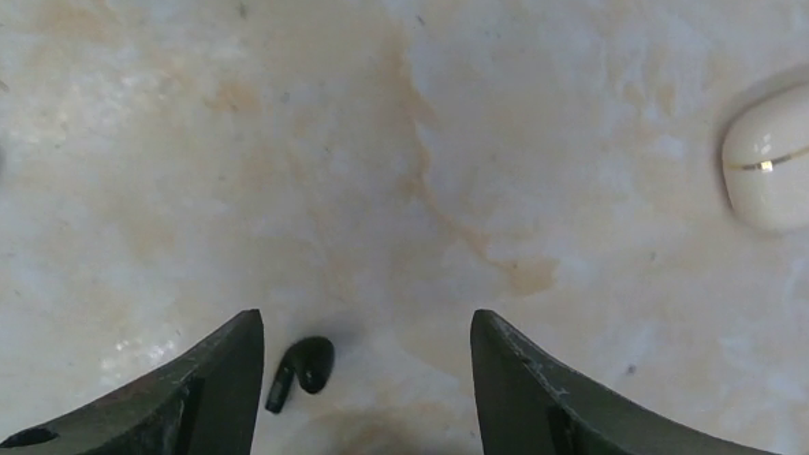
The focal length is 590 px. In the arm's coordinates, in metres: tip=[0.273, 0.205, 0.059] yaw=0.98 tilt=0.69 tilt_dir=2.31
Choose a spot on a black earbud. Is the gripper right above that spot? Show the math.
Black earbud: at (308, 360)
Spot straight below the gripper: (342, 276)
Gap right in the picture ≈ -0.012 m
Gap up in the picture ≈ -0.025 m
Picture right, in the arm's axes = (cos(yaw), sin(yaw)) = (cos(0.98), sin(0.98)) = (0.557, 0.830)
Picture up, in the arm's axes = (-sin(yaw), cos(yaw)) = (-0.830, 0.557)
Move = gap right × picture right + gap up × picture up = -0.012 × (0.557, 0.830) + (-0.025) × (-0.830, 0.557) = (0.014, -0.024) m
Target = tip + move = (0.273, 0.205) + (0.014, -0.024) = (0.287, 0.181) m
Distance to move = √(0.014² + (-0.024)²) = 0.028 m
Lined up (within 0.02 m)? 0.028 ≥ 0.02, so no
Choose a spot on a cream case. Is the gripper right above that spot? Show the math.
Cream case: at (806, 141)
Spot straight below the gripper: (342, 276)
Gap right in the picture ≈ 0.144 m
Gap up in the picture ≈ 0.045 m
Picture right, in the arm's axes = (cos(yaw), sin(yaw)) = (cos(0.98), sin(0.98)) = (0.557, 0.830)
Picture up, in the arm's axes = (-sin(yaw), cos(yaw)) = (-0.830, 0.557)
Move = gap right × picture right + gap up × picture up = 0.144 × (0.557, 0.830) + 0.045 × (-0.830, 0.557) = (0.043, 0.145) m
Target = tip + move = (0.273, 0.205) + (0.043, 0.145) = (0.316, 0.350) m
Distance to move = √(0.043² + 0.145²) = 0.151 m
Lined up (within 0.02 m)? 0.151 ≥ 0.02, so no
